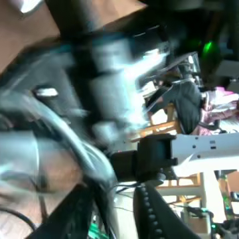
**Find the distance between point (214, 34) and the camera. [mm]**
164 mm.

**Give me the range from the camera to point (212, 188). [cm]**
Around 193.5 cm.

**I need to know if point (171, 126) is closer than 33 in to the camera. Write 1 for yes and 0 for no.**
0

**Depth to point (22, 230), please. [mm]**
Roughly 285 mm from the viewpoint.

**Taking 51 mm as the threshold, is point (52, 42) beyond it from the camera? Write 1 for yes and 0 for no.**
1

